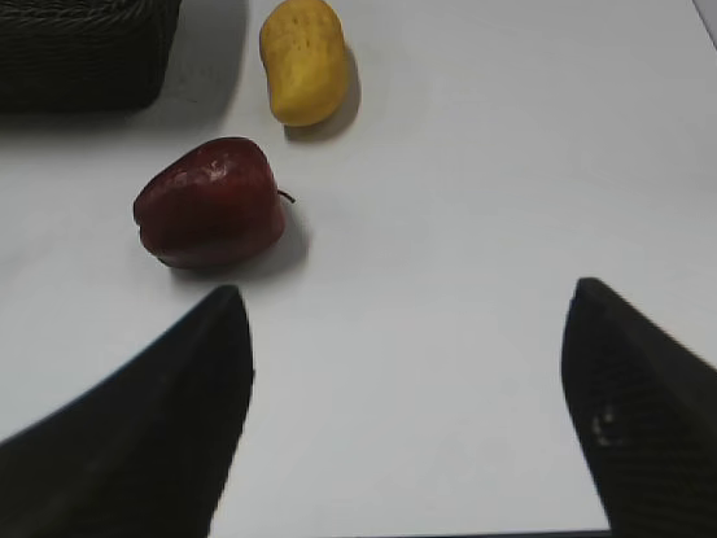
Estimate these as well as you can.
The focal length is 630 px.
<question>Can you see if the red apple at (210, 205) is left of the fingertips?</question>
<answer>yes</answer>
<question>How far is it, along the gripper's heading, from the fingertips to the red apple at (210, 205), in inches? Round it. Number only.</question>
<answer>8</answer>
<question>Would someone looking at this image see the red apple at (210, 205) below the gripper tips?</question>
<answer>no</answer>
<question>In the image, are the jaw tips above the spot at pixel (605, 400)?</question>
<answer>yes</answer>
